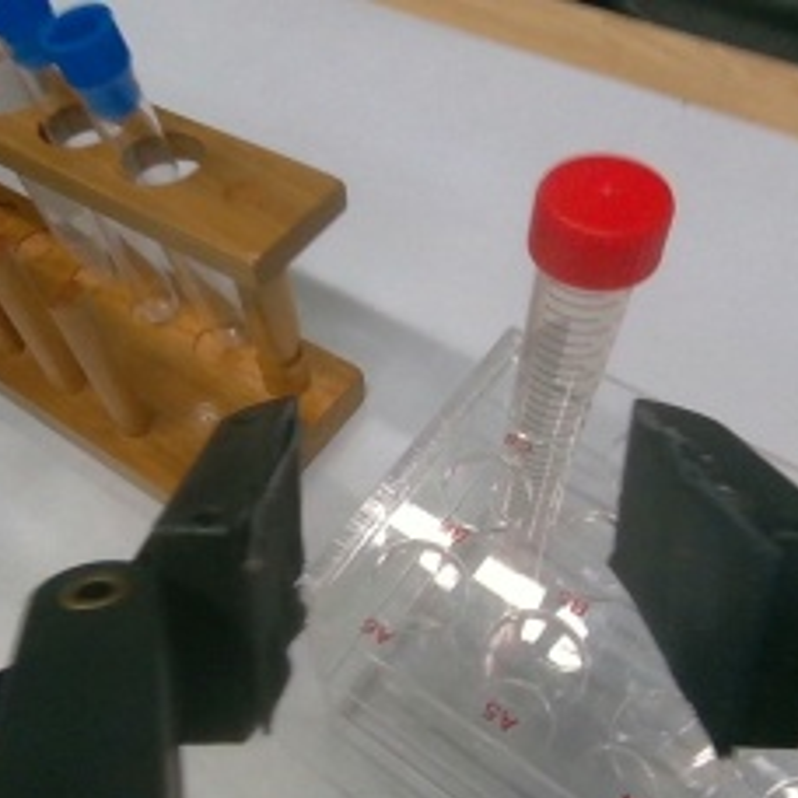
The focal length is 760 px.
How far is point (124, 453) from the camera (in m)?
0.225
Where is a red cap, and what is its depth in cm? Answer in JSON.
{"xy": [603, 204], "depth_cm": 11.2}
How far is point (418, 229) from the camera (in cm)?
30.2
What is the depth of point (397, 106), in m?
0.353
